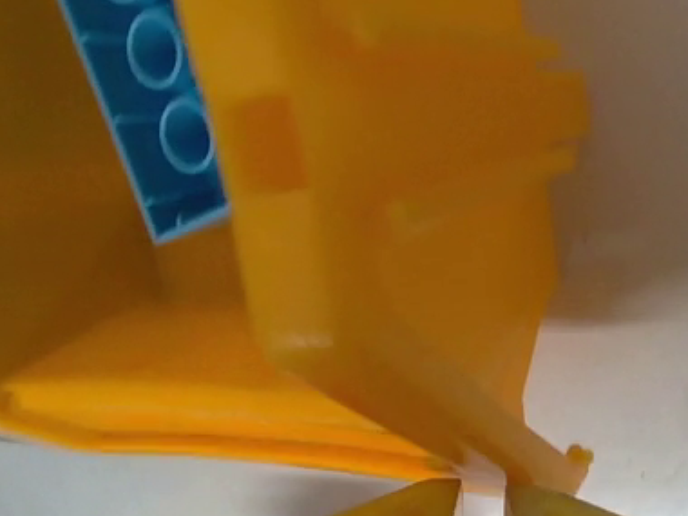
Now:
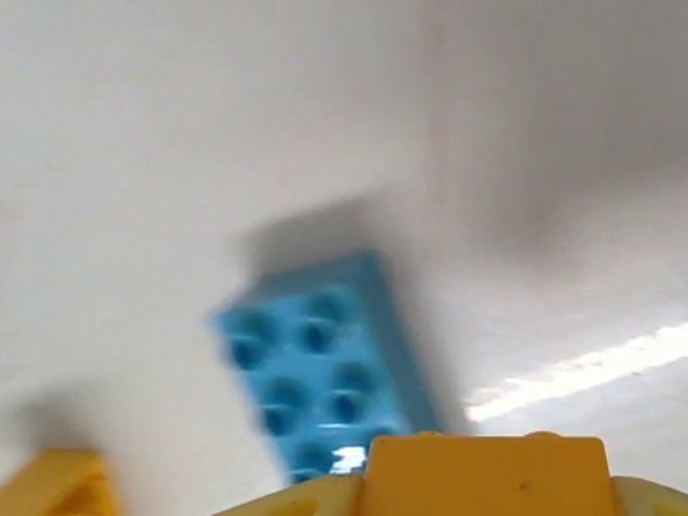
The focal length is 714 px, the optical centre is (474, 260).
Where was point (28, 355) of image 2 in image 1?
out of view
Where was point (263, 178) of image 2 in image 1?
out of view
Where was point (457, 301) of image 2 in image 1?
out of view
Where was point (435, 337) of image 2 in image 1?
out of view
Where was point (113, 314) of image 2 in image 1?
out of view
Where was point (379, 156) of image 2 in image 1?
out of view
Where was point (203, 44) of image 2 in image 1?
out of view
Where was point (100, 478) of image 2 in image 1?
out of view
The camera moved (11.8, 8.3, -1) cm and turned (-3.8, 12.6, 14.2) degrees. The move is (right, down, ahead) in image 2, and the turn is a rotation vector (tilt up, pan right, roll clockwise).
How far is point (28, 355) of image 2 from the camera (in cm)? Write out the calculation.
Match in image 1: out of view, so can't triangulate
Estimated depth ≈ 17.9 cm
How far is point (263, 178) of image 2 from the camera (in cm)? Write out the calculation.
Match in image 1: out of view, so can't triangulate
Estimated depth ≈ 15.0 cm
